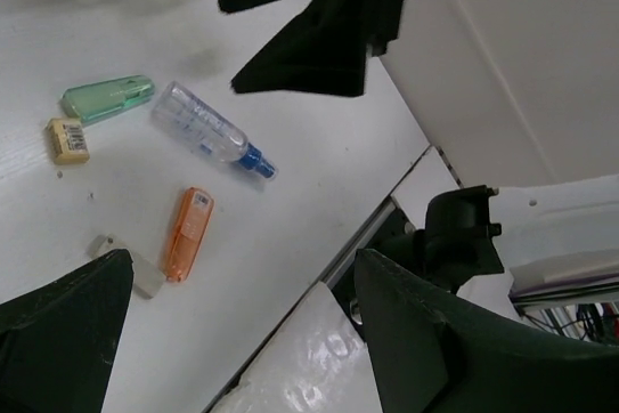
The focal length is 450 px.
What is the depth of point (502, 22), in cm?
62.4
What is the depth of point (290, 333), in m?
0.415
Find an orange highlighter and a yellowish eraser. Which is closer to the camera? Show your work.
Orange highlighter: pixel (197, 205), depth ≈ 38.1 cm
Yellowish eraser: pixel (65, 131), depth ≈ 32.5 cm
Comparison: 32.5 < 38.1
Closer: yellowish eraser
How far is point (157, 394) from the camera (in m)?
0.321
